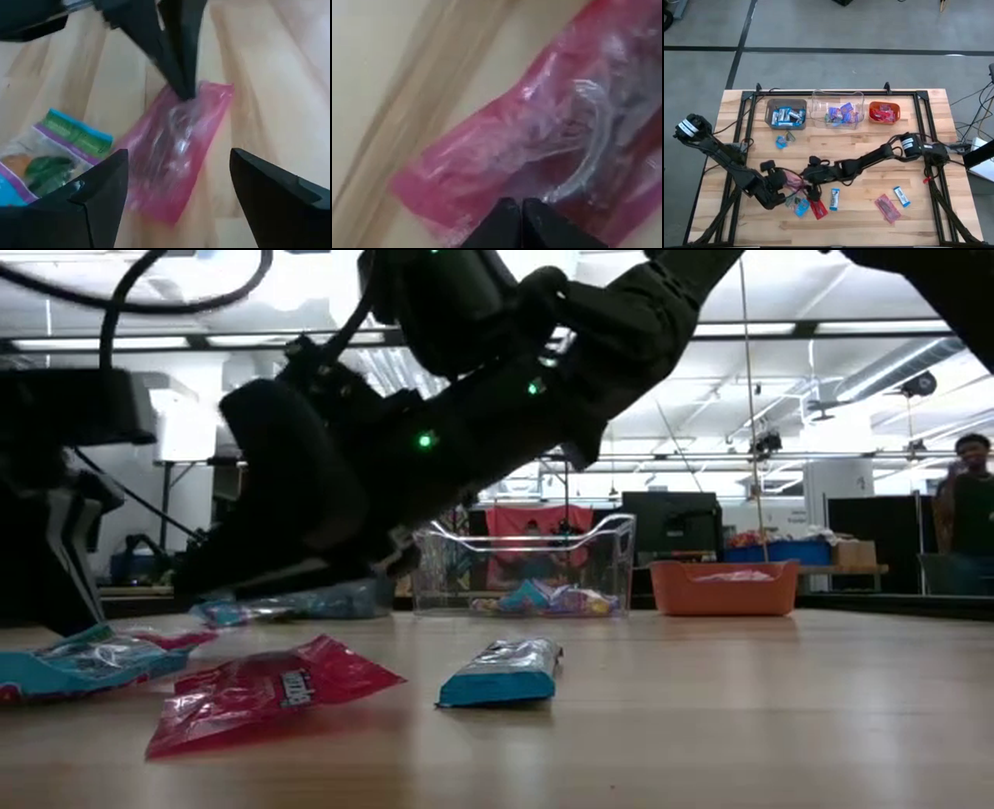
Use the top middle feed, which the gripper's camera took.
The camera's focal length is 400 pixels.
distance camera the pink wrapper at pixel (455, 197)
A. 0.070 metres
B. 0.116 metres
B. 0.116 metres
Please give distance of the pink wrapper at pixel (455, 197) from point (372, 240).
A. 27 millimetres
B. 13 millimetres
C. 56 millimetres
A. 27 millimetres
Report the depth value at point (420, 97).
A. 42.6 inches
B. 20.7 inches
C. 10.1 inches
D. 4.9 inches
D. 4.9 inches
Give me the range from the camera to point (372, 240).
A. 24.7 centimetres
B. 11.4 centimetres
B. 11.4 centimetres
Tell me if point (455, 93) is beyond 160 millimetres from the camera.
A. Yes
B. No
B. No
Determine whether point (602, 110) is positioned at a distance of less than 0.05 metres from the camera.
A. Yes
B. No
B. No
